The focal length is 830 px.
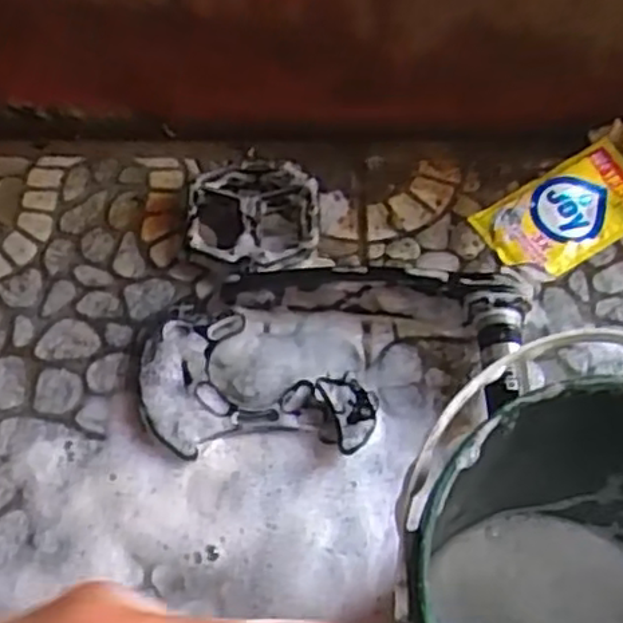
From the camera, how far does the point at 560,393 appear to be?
343mm

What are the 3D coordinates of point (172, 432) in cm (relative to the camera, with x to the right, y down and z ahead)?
(-9.0, 7.8, 53.4)

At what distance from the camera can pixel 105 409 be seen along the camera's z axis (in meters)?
0.554

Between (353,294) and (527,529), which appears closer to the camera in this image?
(527,529)

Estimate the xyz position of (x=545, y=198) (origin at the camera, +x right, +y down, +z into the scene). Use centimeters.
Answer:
(17.8, -8.6, 63.1)

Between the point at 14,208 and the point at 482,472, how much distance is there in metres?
0.422

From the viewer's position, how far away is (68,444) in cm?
54.3

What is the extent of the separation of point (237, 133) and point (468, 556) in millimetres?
393

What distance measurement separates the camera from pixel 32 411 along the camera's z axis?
557 mm

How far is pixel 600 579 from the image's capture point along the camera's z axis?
47.1 centimetres

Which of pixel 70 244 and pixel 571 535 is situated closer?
pixel 571 535

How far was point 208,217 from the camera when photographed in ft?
2.102

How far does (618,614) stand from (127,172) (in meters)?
0.473

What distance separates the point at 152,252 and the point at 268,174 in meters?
0.108

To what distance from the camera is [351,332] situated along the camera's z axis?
59.2cm

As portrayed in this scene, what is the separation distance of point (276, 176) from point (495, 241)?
174mm

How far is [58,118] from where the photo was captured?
67.9cm

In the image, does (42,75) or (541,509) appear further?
(42,75)

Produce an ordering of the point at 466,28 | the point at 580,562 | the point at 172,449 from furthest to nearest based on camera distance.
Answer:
the point at 466,28 > the point at 172,449 > the point at 580,562

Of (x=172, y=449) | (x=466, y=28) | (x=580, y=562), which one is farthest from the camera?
(x=466, y=28)

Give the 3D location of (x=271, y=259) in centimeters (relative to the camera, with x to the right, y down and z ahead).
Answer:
(-2.9, -3.8, 59.7)

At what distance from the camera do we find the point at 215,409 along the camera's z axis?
547 mm

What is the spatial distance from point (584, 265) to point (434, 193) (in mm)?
127
